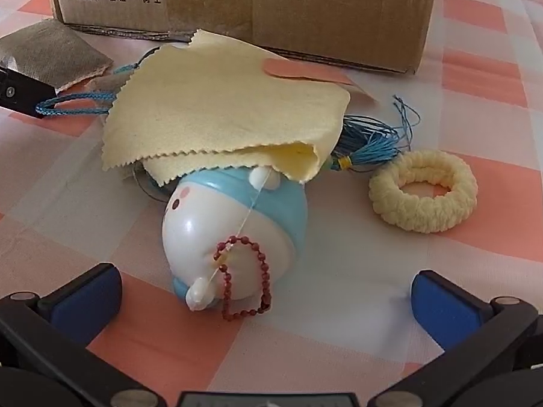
Which side of the image is free of the cream scrunchie, left or right?
Answer: left
Facing the same way as the lens, would the cream scrunchie be off to your left or right?
Answer: right
